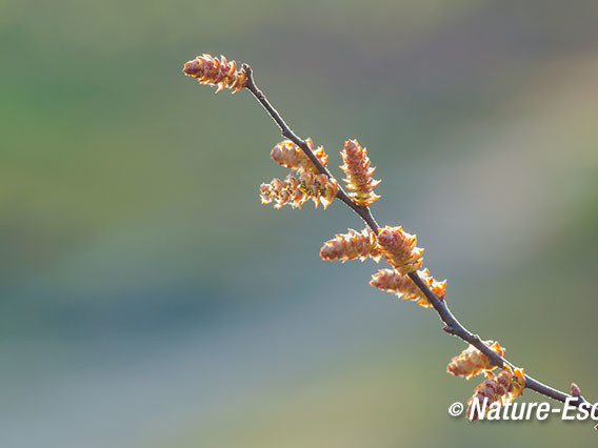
If I'm looking through this camera, how far away is the orange catkin at (407,285), in millimetres?
Answer: 151
Please compute the straight-line distance between the spot at pixel (233,79) and the orange catkin at (407,285). Measure in millimetres.
Answer: 44
So how far is the spot at pixel (300,185) from the spot at pixel (354,241), in millimetres?
Answer: 13
how far away is the spot at pixel (300,185) from the camera in this shot
Measure in millimetres.
Answer: 151
Depth of the spot at pixel (354,241) from the viewer, in millimetres?
Answer: 147
Depth of the spot at pixel (233,79) from the viewer, in millimetres?
Answer: 148
